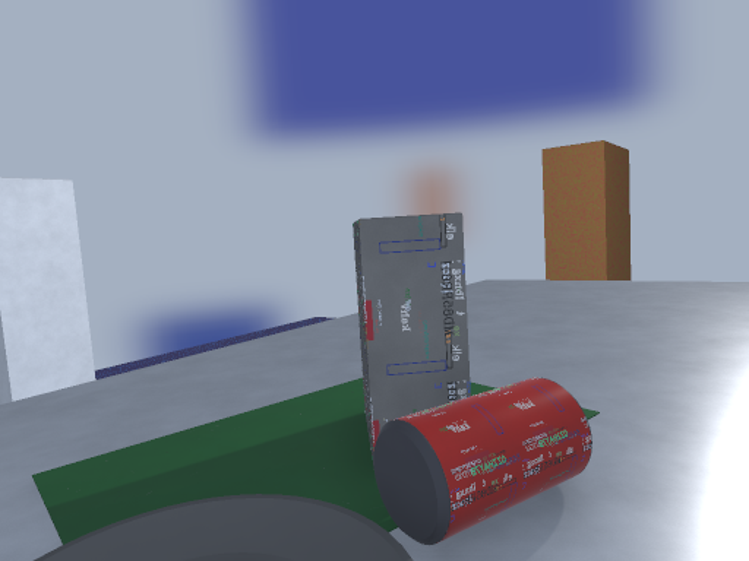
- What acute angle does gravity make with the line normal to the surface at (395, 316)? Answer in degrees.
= 90
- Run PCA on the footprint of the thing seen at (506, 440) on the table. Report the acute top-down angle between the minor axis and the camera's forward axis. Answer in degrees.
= 33
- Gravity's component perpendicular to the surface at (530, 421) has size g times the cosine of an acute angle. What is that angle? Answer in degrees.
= 47
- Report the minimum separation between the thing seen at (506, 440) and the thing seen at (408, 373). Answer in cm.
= 0.5
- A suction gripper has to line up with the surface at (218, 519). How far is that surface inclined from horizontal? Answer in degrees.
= 34
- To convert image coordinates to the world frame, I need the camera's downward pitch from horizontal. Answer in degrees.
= 5
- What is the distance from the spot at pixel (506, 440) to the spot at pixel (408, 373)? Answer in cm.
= 8.8
